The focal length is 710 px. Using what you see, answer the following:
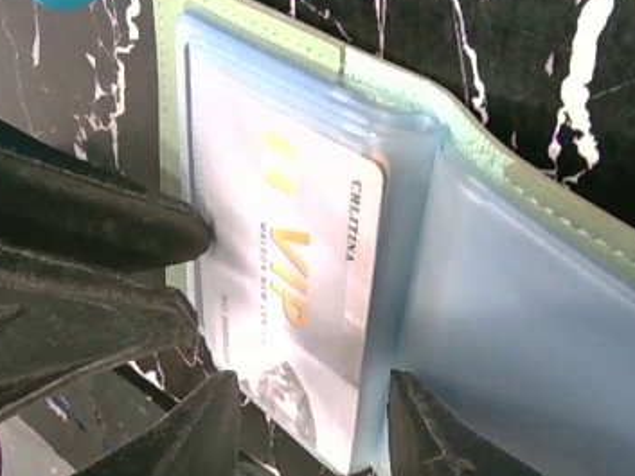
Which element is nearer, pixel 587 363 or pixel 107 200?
pixel 587 363

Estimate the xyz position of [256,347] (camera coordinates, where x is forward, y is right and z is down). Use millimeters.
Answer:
(178, -16, 28)

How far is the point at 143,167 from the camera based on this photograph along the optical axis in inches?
8.29

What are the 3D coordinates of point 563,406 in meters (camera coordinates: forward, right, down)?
(0.119, 0.042, 0.029)

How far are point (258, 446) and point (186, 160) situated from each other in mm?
108

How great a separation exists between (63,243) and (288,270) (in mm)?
59

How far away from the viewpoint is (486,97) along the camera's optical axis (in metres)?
0.12

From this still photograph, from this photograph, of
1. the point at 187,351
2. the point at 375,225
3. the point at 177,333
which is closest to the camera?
the point at 375,225

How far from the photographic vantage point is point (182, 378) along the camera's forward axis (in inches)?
9.86

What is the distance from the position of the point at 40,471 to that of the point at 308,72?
43.5cm

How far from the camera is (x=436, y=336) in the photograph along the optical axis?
0.447 ft

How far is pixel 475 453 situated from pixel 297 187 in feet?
0.22

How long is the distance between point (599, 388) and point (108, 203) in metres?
0.11

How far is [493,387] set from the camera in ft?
0.42

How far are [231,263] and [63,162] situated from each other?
0.04 meters

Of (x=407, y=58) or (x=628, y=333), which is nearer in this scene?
(x=628, y=333)

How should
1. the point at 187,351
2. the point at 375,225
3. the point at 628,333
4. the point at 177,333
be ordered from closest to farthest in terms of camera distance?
1. the point at 628,333
2. the point at 375,225
3. the point at 177,333
4. the point at 187,351

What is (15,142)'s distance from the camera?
0.529 ft

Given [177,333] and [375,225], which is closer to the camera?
[375,225]

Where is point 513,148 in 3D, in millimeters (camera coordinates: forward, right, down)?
(121, 33, -15)

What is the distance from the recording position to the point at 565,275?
0.11 m

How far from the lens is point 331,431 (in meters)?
0.17

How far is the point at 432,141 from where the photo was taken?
0.12 meters
